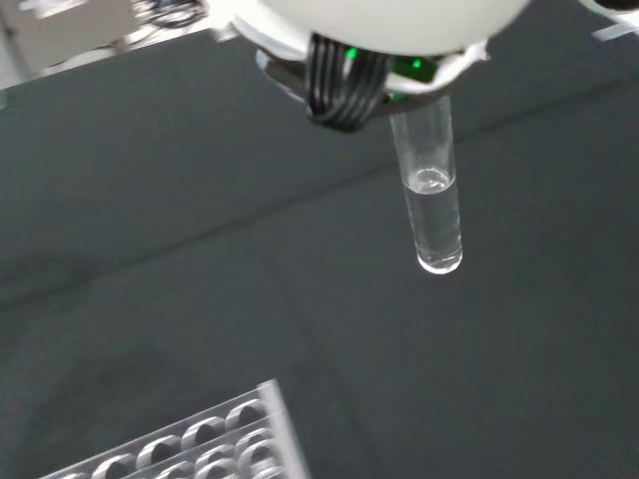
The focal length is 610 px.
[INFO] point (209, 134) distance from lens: 62.7 cm
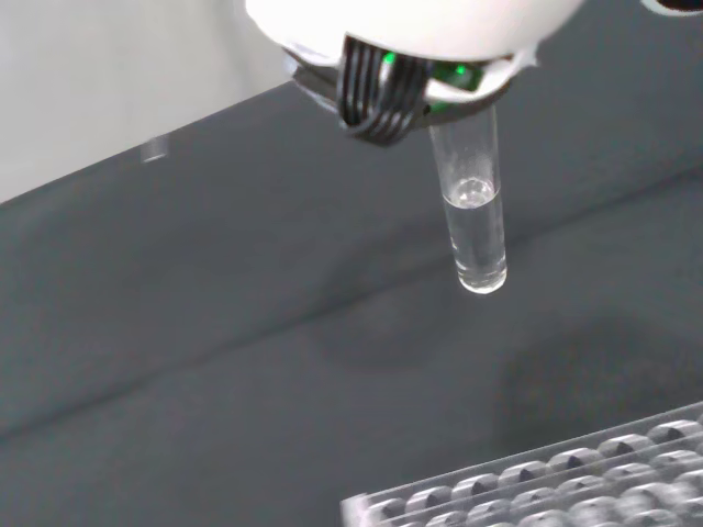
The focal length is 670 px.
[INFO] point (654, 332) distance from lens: 42.8 cm
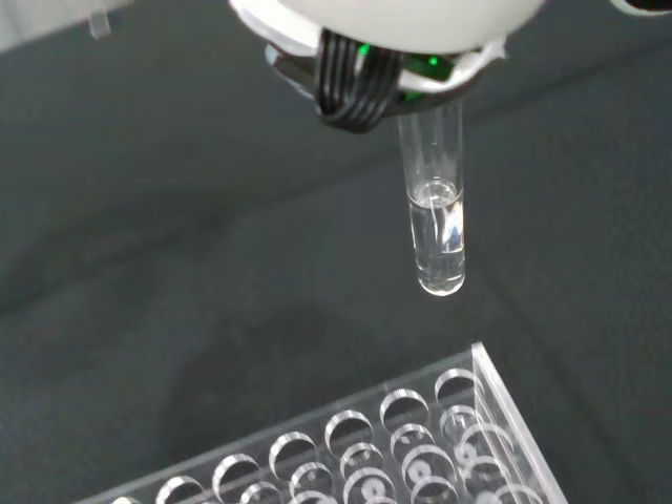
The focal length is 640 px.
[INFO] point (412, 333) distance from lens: 36.8 cm
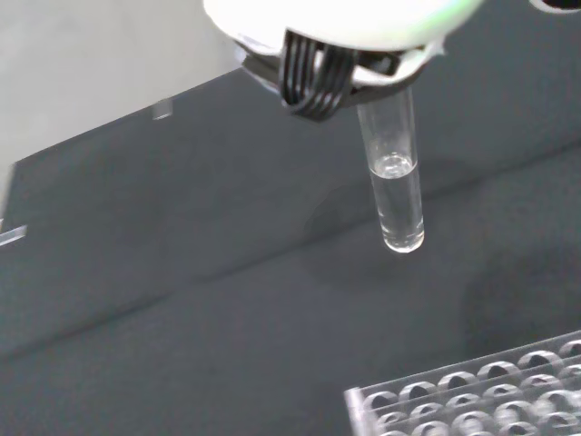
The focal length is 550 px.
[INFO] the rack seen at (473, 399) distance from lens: 36.2 cm
